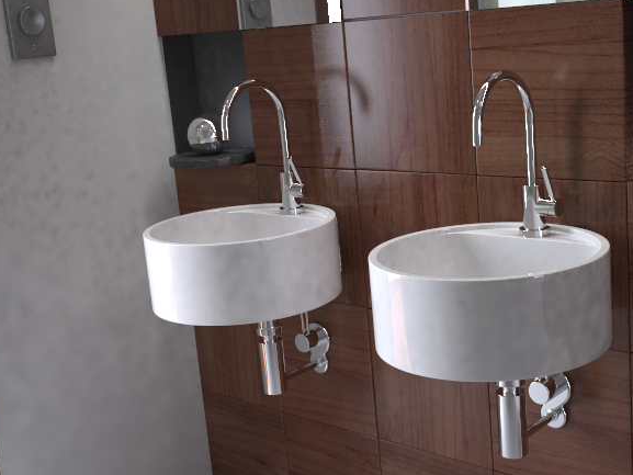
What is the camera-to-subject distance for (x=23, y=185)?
225 cm

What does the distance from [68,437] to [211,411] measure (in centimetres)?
43

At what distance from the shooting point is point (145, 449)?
2.56m

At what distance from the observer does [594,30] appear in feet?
5.50

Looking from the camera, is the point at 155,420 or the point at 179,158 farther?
the point at 155,420

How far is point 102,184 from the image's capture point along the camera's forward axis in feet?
7.89

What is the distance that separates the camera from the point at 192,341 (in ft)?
8.70

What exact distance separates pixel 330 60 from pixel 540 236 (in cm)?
64

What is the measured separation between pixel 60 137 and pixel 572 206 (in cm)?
121

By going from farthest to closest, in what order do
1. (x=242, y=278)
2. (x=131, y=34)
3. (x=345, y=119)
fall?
1. (x=131, y=34)
2. (x=345, y=119)
3. (x=242, y=278)

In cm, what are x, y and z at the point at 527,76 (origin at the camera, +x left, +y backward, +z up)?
(-39, -179, 30)

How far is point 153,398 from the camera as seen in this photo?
8.44ft

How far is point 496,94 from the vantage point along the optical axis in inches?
72.5

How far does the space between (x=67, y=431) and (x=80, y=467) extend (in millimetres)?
106

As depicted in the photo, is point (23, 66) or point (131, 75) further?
point (131, 75)

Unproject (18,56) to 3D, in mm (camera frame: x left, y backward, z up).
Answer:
(665, -2200, 404)

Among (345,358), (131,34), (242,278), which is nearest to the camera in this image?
(242,278)

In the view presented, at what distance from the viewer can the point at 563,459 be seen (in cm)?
192

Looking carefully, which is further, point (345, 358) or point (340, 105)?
point (345, 358)

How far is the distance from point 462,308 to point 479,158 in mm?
485

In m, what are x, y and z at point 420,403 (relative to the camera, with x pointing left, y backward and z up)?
(-0.23, -2.15, -0.37)

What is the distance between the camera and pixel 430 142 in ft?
6.47

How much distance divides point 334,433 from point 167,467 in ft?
1.75
